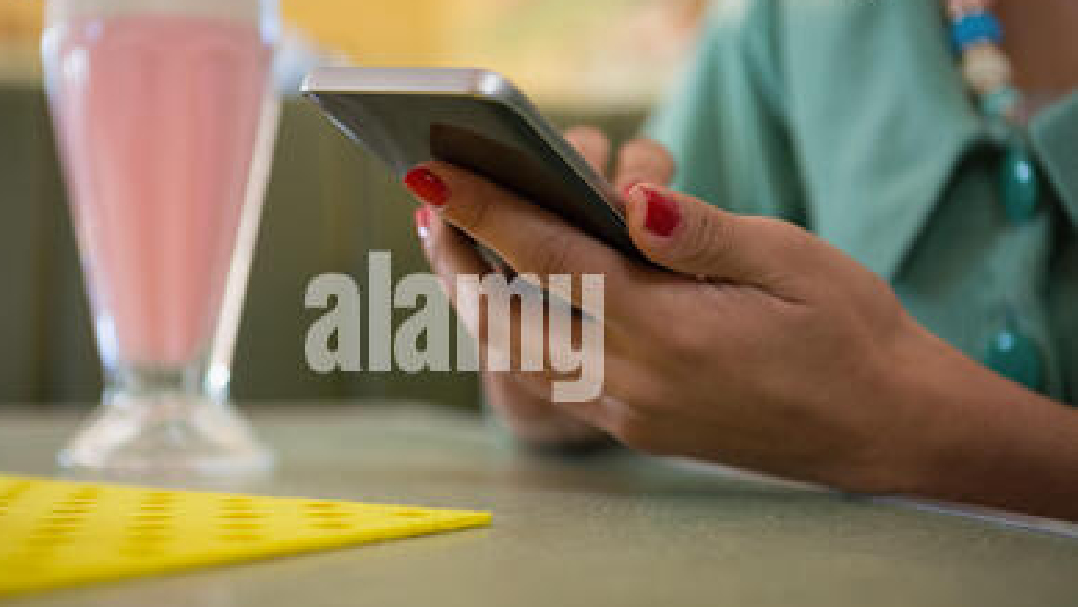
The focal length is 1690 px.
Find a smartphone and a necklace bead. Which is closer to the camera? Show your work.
Smartphone: pixel (469, 137), depth ≈ 49.0 cm
Necklace bead: pixel (1018, 184), depth ≈ 68.6 cm
Compare the depths: 49.0 < 68.6
Answer: smartphone
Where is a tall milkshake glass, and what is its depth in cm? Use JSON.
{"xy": [164, 195], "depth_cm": 63.6}
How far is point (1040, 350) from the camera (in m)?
0.680
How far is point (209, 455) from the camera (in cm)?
63.4
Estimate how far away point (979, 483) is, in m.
0.581
